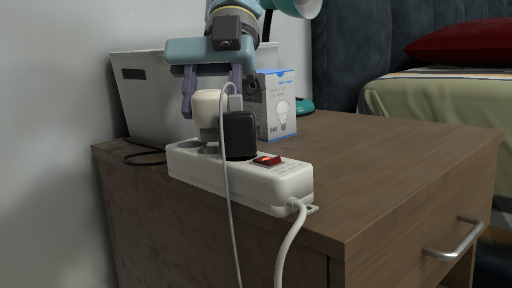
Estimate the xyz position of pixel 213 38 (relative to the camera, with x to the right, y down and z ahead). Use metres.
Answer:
(-0.047, -0.117, 0.426)

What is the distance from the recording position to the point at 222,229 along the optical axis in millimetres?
441

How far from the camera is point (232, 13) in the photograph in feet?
1.48

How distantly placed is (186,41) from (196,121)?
102 mm

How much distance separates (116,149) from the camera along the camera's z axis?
0.63 meters

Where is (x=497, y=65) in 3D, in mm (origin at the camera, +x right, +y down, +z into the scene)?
(638, -207, 1018)

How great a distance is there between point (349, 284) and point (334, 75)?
2.509 ft

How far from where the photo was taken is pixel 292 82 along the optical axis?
62.8 centimetres

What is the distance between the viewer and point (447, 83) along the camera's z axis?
2.802ft

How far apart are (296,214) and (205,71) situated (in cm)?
21.6

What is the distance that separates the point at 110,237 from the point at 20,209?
0.17m

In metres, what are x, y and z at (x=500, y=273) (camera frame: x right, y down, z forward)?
(0.498, 0.264, 0.785)

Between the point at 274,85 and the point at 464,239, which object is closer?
the point at 464,239

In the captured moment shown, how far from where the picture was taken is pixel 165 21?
739mm

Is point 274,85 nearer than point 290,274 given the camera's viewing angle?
No

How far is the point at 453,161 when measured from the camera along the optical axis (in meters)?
0.48

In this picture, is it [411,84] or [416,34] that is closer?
[411,84]

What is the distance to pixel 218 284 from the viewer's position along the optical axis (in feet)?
1.56

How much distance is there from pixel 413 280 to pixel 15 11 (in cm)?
65.2

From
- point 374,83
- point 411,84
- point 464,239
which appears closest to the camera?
point 464,239

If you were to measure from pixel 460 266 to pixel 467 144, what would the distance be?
26.9 cm

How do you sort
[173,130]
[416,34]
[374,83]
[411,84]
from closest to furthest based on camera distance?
[173,130] < [411,84] < [374,83] < [416,34]

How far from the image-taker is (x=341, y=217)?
351 mm
